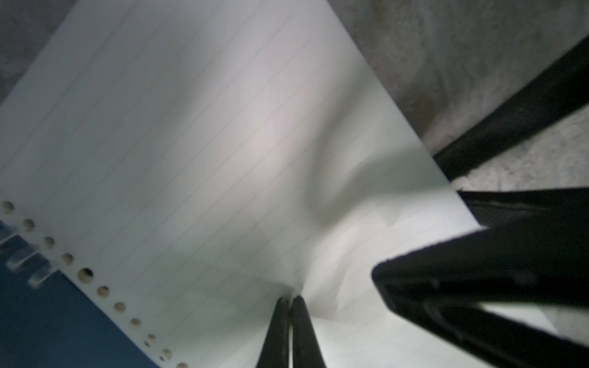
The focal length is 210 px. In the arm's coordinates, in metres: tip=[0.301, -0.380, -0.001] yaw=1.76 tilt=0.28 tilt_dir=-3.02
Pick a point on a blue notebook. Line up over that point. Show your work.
Blue notebook: at (48, 319)
Going straight down, the gripper lands at: (291, 303)
Gap right in the picture: about -0.102 m
Gap up in the picture: about 0.001 m
Picture right, in the arm's axes = (cos(yaw), sin(yaw)) = (cos(1.76), sin(1.76)) = (-0.188, 0.982)
Picture up, in the arm's axes = (-sin(yaw), cos(yaw)) = (-0.982, -0.188)
Move = gap right * picture right + gap up * picture up = -0.102 * (-0.188, 0.982) + 0.001 * (-0.982, -0.188) = (0.018, -0.100) m
Goal = tip + move = (0.301, -0.380) + (0.018, -0.100) = (0.319, -0.480) m
Distance to move = sqrt(0.018^2 + (-0.100)^2) = 0.102 m
Lined up to begin with (within 0.02 m)? 0.102 >= 0.02, so no
